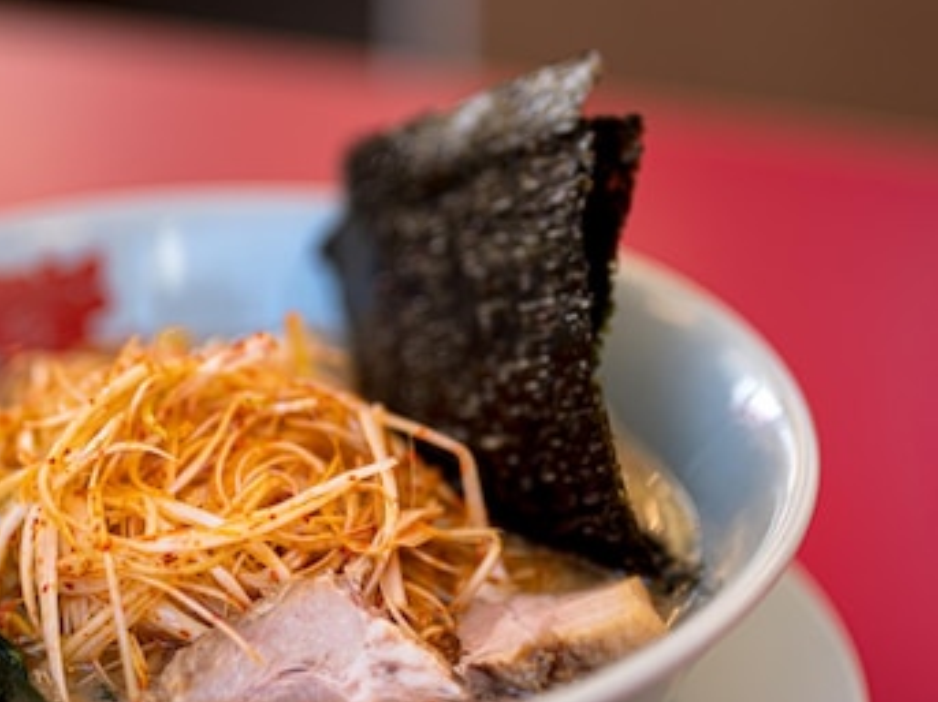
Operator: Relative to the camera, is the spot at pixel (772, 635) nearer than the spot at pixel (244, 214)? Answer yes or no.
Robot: yes
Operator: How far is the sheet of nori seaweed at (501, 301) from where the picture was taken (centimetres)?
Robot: 44.7 centimeters
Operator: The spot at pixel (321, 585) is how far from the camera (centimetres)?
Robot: 39.3 centimeters
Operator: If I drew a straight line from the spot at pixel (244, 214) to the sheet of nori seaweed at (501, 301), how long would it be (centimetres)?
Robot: 7.2 centimeters
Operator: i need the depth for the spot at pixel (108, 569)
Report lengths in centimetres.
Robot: 38.8 centimeters
